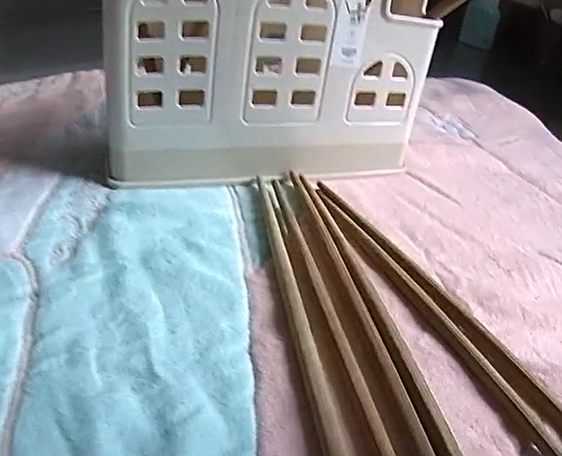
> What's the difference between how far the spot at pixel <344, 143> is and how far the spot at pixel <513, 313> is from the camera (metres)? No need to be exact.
The spot at pixel <344, 143> sits 0.08 m further back.
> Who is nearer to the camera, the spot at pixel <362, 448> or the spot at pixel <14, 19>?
The spot at pixel <362, 448> is in front.
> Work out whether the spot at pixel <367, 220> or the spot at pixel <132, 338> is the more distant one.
The spot at pixel <367, 220> is the farther one.
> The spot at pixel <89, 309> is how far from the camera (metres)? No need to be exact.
0.21 m.
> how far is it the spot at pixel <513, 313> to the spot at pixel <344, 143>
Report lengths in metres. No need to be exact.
It's about 0.14 m.
